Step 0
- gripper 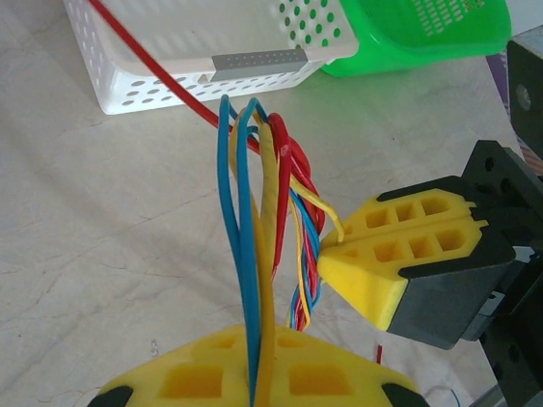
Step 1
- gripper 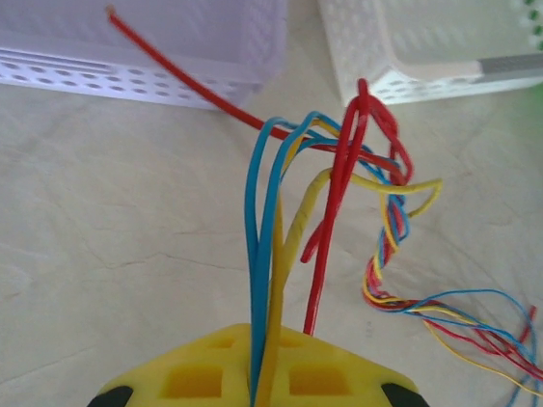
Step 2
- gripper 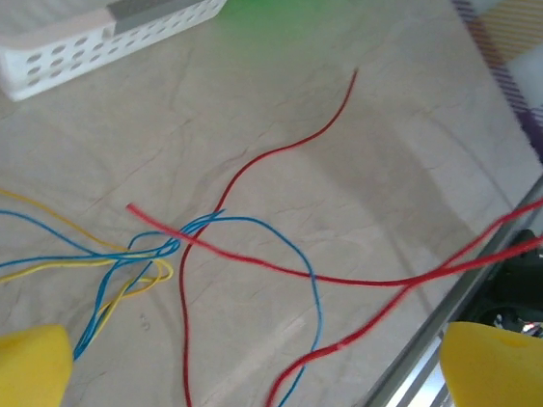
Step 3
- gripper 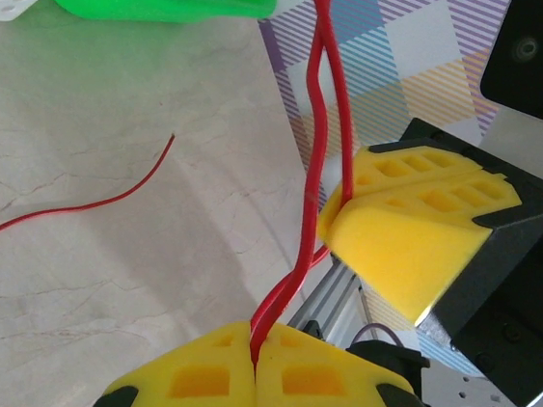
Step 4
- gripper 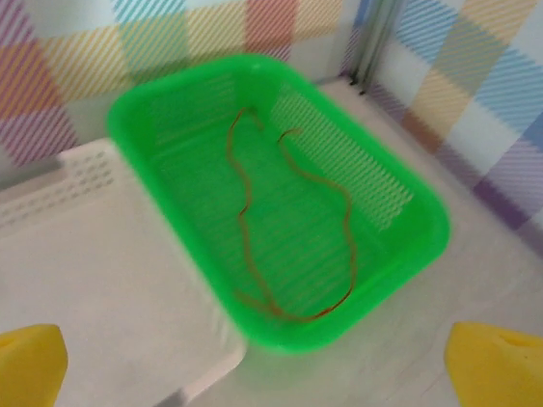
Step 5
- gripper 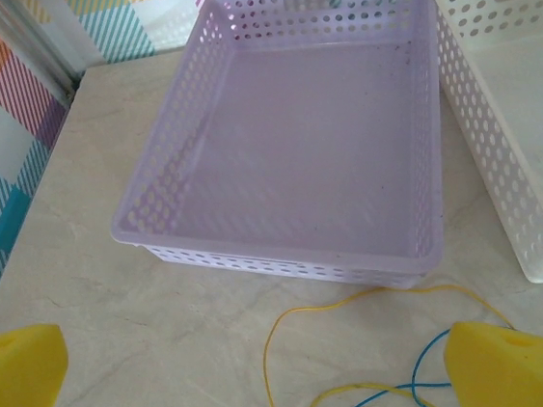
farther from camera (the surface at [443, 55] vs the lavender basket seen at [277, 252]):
surface at [443, 55]
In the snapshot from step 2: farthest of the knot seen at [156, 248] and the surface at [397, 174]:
surface at [397, 174]
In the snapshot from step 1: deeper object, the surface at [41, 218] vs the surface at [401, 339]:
surface at [401, 339]
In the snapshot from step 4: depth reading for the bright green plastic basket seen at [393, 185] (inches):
18
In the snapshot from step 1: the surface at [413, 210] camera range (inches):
12
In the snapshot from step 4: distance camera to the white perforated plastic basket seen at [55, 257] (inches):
17
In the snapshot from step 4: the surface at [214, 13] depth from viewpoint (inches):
19
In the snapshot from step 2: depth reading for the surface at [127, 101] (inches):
11
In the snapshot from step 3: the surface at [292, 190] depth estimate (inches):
22
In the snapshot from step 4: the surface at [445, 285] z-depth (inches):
19
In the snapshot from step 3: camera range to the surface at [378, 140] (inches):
25
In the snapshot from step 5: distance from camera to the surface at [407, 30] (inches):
18
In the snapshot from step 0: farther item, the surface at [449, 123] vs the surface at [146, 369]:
surface at [449, 123]
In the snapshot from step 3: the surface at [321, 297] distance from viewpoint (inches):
23
